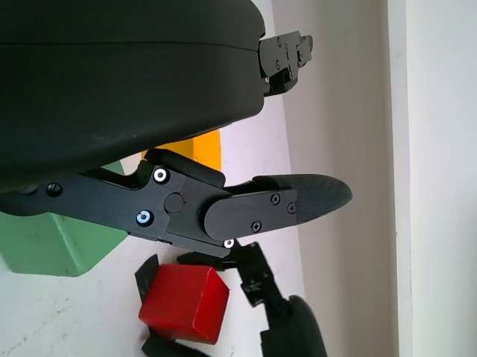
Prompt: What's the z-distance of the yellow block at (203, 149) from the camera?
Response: 228 mm

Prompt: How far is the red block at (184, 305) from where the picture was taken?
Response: 203 mm

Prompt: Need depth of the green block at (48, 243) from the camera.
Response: 119 mm

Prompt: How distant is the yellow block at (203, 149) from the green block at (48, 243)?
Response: 130 mm

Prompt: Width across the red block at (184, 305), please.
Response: 60 mm

